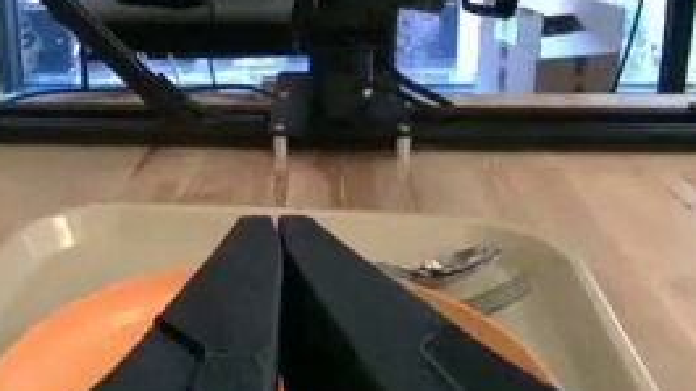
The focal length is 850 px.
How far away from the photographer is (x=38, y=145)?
2.501 feet

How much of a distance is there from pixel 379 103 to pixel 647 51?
2624mm

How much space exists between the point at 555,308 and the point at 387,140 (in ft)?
0.928

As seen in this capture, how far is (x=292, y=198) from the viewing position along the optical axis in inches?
26.13

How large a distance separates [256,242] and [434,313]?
0.91 inches

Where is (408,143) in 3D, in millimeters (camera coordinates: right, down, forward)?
(49, -47, 752)

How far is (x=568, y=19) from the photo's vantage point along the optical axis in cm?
338.5

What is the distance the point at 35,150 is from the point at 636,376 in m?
0.536

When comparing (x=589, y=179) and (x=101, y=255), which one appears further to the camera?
(x=589, y=179)

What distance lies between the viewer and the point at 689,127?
80.4cm

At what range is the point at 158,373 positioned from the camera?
65mm

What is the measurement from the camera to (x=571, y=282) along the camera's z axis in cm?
52.1

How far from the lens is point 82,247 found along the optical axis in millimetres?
569

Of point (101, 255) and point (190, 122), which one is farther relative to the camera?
point (190, 122)

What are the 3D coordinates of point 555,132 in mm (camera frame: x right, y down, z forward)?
(179, -58, 792)

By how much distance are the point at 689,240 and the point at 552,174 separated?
0.440ft

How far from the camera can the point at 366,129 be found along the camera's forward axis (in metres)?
0.757

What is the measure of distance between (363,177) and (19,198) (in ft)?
0.911

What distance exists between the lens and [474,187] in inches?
27.59

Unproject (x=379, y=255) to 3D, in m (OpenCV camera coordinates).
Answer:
(0.018, 0.039, 0.580)
